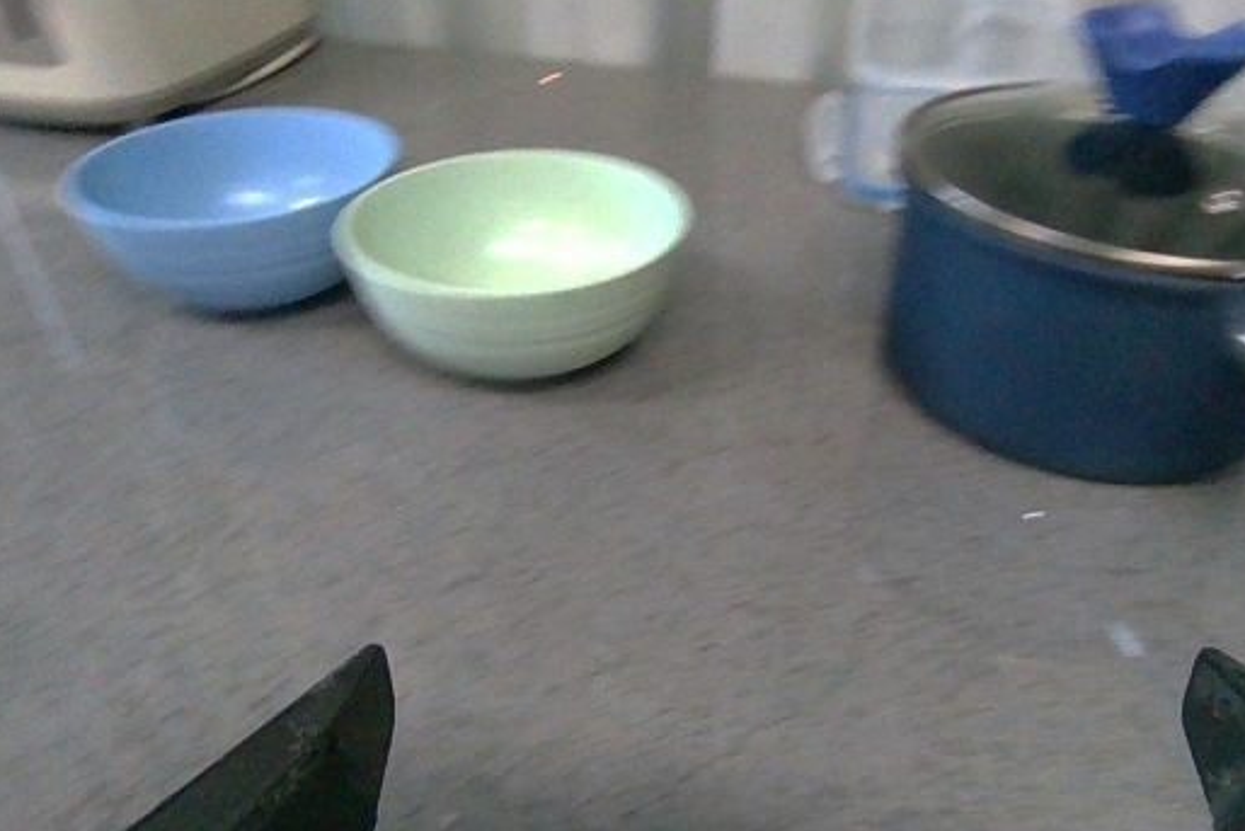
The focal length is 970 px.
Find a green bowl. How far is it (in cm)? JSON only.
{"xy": [512, 265], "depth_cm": 44.0}
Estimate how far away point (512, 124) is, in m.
0.639
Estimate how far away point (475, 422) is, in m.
0.367
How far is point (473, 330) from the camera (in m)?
0.343
